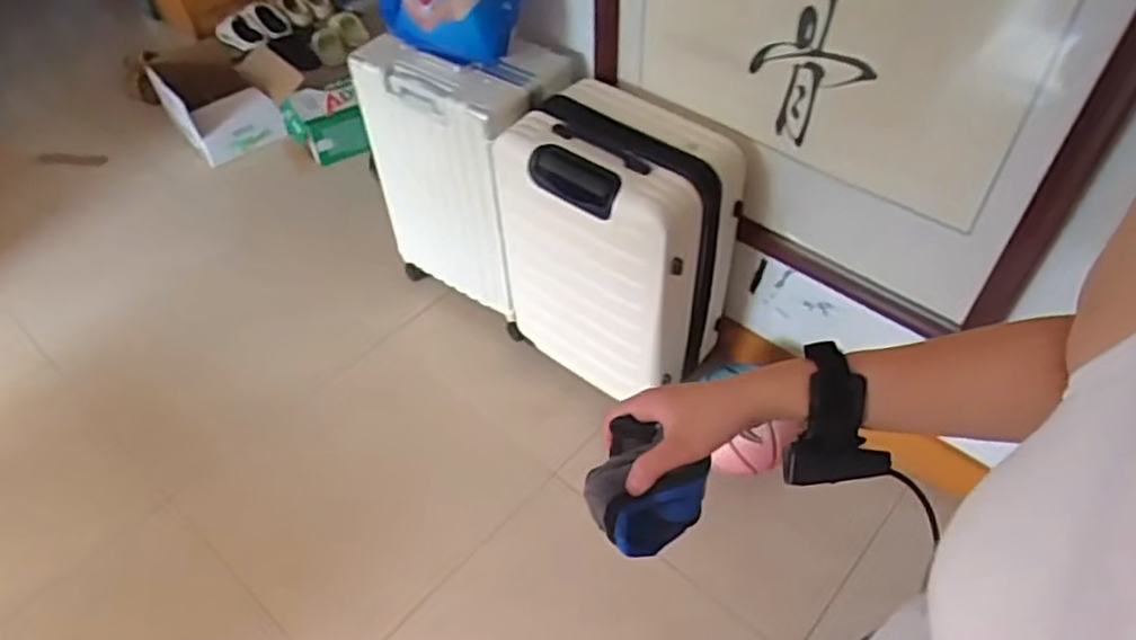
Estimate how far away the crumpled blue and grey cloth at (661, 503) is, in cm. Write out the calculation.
Opposite edges: (661, 426), (608, 540)
Physical size ≈ 9.4 cm
Apparent size = √((661 - 608)² + (540 - 426)²) = 126 px
Focal length ≈ 770 px
Depth = focal length × physical size / apparent size = 770 × 9.4 / 126 = 57.4 cm
